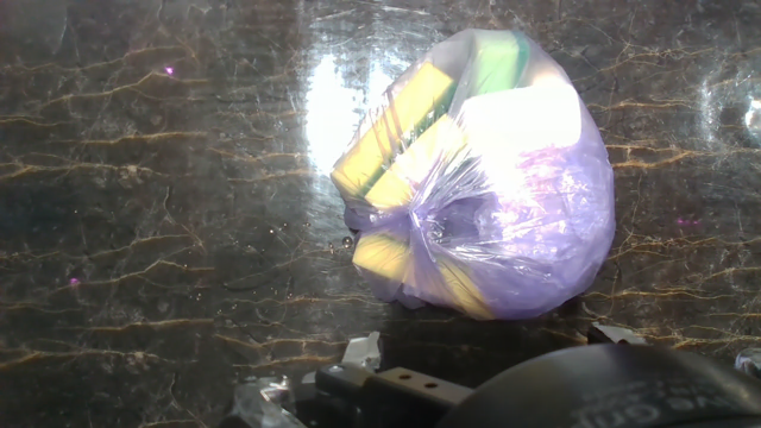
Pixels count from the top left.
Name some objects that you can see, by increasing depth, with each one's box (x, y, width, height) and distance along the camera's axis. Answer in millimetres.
- purple plastic bag: [332, 30, 283, 289], 305 mm
- green sponge: [470, 33, 59, 63], 321 mm
- yellow sponge: [438, 259, 57, 61], 322 mm
- yellow sponge: [365, 114, 99, 96], 322 mm
- yellow sponge: [352, 233, 59, 50], 334 mm
- yellow sponge: [331, 62, 123, 137], 344 mm

